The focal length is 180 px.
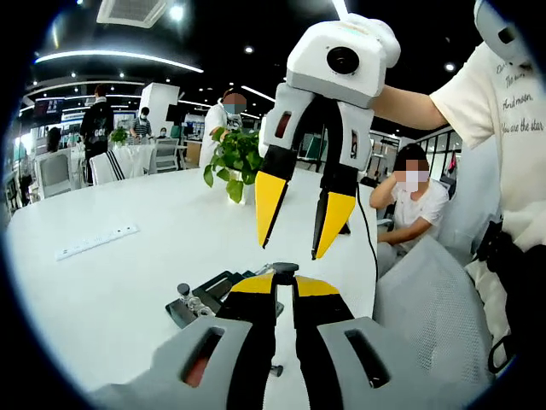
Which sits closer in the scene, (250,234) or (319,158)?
(250,234)

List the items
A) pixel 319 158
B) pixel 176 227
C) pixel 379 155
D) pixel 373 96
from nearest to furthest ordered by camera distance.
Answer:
pixel 373 96
pixel 176 227
pixel 319 158
pixel 379 155

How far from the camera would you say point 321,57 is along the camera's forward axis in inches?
3.88

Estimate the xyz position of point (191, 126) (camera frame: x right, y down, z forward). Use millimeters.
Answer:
(-2822, -2265, 4881)

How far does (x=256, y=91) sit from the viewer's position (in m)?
4.74

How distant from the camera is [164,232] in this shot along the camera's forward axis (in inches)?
16.16

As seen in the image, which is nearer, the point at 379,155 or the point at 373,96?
the point at 373,96

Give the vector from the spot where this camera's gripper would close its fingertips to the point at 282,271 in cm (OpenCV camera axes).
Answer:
(-0.2, -0.7, 0.4)

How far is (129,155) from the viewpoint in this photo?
2.487 feet

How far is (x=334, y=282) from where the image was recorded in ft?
1.13

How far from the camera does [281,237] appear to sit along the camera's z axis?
0.51 meters

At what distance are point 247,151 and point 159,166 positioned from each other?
254.2cm

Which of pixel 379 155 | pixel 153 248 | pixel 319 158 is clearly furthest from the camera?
pixel 379 155

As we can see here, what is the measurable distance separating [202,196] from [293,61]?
70.3 cm

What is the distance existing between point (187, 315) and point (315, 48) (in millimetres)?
309

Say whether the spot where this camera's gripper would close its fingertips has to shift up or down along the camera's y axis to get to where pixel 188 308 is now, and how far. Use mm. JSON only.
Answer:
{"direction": "down", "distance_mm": 90}

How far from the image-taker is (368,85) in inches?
4.20

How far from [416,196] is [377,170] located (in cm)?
464.6

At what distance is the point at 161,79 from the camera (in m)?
3.45

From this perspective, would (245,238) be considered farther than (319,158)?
No

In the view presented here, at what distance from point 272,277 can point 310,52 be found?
158 millimetres

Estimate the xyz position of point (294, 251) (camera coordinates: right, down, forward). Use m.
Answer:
(0.036, 0.135, 0.446)

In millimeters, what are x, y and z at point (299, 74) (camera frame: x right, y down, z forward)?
(14, -97, 117)

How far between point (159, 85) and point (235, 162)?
210.40 inches

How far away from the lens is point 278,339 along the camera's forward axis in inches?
8.06

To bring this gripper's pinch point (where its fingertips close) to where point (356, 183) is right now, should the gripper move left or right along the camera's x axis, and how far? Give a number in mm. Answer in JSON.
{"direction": "right", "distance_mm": 51}

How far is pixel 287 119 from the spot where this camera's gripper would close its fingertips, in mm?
123
